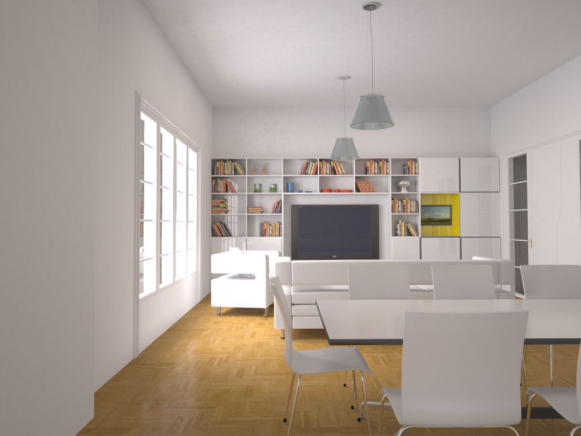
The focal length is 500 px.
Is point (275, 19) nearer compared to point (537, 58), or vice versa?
point (275, 19)

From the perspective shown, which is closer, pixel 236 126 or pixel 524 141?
pixel 524 141

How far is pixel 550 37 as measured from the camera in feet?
20.0

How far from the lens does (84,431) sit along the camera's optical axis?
3066mm

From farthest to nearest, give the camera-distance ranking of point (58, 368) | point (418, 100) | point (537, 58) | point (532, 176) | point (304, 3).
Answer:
point (418, 100) → point (532, 176) → point (537, 58) → point (304, 3) → point (58, 368)

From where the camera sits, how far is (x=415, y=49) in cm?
650

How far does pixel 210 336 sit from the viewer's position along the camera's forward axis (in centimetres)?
564

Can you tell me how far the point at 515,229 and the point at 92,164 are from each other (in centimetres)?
790

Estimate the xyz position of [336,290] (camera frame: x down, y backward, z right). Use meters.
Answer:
(0.91, -5.51, 0.51)

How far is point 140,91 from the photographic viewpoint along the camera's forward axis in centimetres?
495

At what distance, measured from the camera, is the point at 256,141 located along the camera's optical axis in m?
9.71

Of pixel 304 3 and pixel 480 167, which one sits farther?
pixel 480 167

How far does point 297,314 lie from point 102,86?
3.02m

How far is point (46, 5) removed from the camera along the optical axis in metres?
2.66

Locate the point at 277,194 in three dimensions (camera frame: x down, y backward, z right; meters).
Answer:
(-0.25, -9.54, -0.24)

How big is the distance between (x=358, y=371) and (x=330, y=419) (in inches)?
43.0

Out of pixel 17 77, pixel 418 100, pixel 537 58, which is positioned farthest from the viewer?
pixel 418 100

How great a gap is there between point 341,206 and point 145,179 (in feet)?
16.1

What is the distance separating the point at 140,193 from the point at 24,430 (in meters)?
2.95

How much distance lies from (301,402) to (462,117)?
765 cm

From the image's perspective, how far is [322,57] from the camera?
6.80 metres

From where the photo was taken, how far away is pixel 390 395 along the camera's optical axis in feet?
7.50

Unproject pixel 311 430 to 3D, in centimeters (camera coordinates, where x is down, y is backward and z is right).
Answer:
(136, -307, 13)
